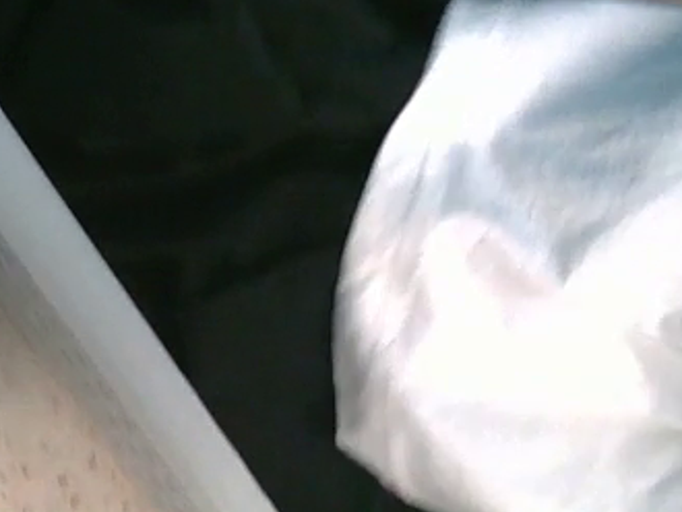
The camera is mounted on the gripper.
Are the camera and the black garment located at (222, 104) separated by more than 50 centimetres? No.
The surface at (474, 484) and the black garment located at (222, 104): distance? 13.1 centimetres.
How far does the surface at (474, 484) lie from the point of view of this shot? 23.7 centimetres.
